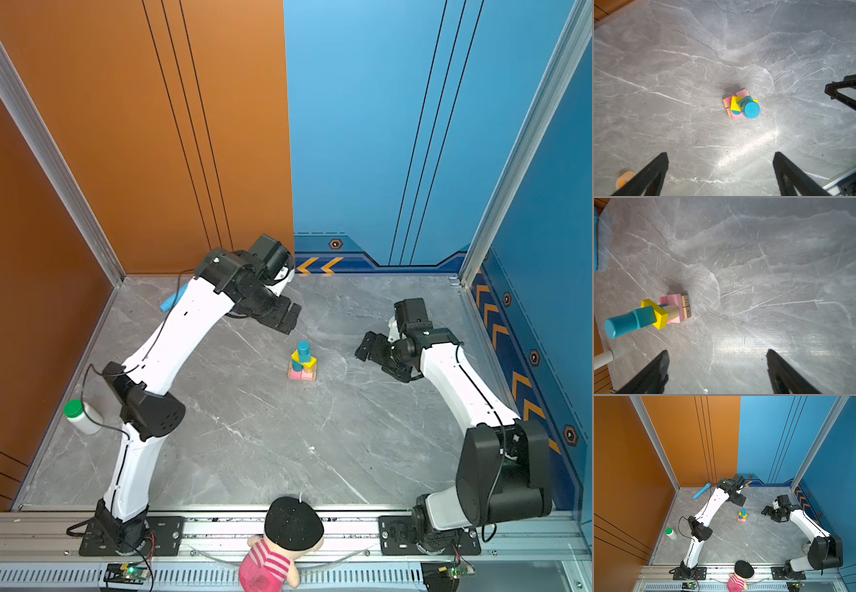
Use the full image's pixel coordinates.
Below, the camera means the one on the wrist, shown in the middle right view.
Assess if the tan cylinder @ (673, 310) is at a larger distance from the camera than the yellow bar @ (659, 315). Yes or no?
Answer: yes
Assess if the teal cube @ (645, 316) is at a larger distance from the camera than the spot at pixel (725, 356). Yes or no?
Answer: no
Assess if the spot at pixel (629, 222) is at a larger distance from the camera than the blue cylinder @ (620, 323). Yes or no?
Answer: yes
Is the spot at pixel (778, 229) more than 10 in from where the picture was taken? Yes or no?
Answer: no
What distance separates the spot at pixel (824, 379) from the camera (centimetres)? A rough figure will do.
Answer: 17 cm
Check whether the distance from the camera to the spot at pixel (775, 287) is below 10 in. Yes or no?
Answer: yes
